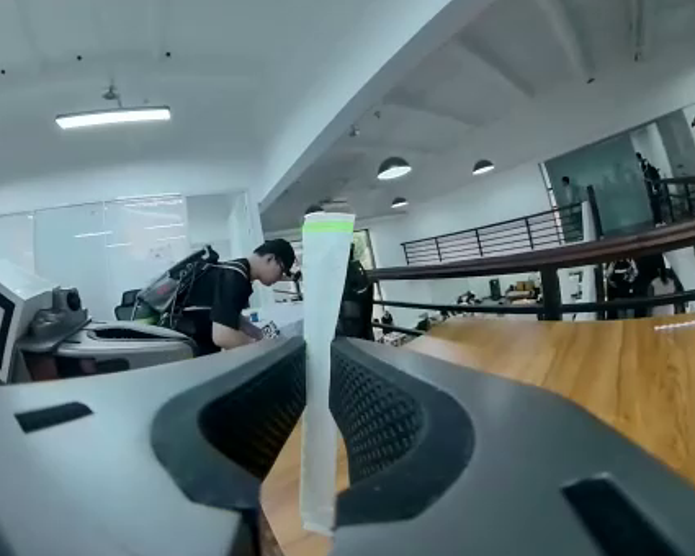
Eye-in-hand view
Query: Estimate the true distance between point (404,318) and point (435,44).
Result: 797 centimeters
Query: Camera-wise, point (507,231) or point (494,18), which is closer?
Result: Point (494,18)
Query: Pick the farther one: point (205,174) or point (435,44).
Result: Point (205,174)
Query: Between point (252,72) and point (527,157), which is at greater depth?
Result: Point (527,157)
Query: Estimate the distance that separates point (205,174) and point (527,157).
Result: 713 centimeters
Query: How much distance separates the camera from point (404,318)?
Result: 836 centimeters
Query: What distance separates point (252,72) from point (507,231)?
Result: 710 centimeters
